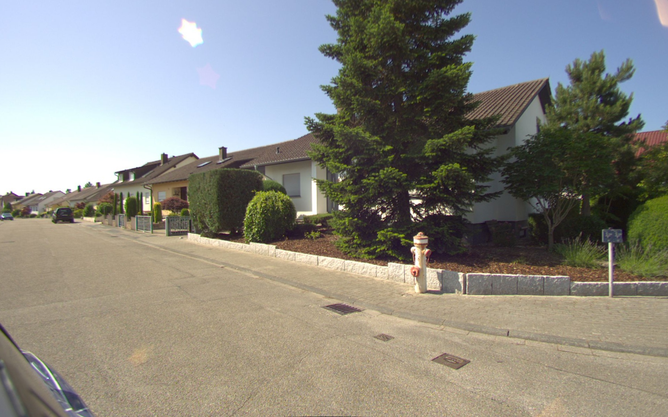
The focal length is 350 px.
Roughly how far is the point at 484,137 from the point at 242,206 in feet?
30.4

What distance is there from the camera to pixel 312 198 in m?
17.0

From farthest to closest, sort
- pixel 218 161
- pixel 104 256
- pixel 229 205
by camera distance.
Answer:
pixel 218 161, pixel 229 205, pixel 104 256

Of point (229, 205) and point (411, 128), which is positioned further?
point (229, 205)

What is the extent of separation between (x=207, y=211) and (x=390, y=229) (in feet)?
29.7

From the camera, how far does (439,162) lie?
8.23 meters

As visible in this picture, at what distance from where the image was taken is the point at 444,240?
26.9ft

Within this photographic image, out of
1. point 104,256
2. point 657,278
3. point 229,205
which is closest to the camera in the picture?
point 657,278

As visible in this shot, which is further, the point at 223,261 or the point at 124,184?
the point at 124,184

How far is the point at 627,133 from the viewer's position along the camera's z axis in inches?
407

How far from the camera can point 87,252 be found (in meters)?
13.1

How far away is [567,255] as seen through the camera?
26.0ft

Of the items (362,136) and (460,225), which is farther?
(460,225)

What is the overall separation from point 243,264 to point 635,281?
8.36 metres

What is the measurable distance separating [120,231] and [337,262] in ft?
76.5

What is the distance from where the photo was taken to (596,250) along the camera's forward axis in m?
8.49

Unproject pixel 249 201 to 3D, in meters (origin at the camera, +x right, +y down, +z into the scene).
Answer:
(-3.27, -0.23, 14.30)

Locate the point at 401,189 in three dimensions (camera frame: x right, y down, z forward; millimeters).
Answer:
(1566, -368, 7486)

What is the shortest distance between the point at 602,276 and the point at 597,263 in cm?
89

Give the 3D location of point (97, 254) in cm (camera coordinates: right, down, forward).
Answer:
(-816, 163, 1227)

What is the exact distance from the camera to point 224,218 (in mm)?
13589

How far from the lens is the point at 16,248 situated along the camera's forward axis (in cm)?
1471

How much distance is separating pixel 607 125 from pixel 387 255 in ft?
26.8
